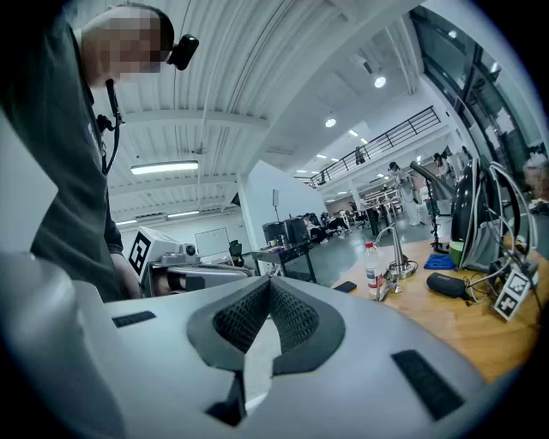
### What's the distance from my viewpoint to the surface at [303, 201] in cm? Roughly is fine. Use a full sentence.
From where the picture was taken, the surface at [303, 201] is about 420 centimeters away.

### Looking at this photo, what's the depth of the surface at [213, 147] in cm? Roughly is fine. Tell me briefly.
The depth at the surface at [213, 147] is 214 centimeters.

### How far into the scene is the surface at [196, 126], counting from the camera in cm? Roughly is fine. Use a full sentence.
The surface at [196, 126] lies at roughly 154 centimeters from the camera.

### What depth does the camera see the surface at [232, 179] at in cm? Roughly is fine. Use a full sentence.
The estimated depth of the surface at [232, 179] from the camera is 333 centimeters.

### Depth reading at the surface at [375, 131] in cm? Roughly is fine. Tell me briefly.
The depth of the surface at [375, 131] is 372 centimeters.

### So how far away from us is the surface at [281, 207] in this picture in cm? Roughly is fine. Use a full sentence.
In camera coordinates, the surface at [281, 207] has a depth of 367 centimeters.

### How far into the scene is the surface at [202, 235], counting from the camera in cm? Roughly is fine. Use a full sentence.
Measured from the camera, the surface at [202, 235] is 411 centimeters away.

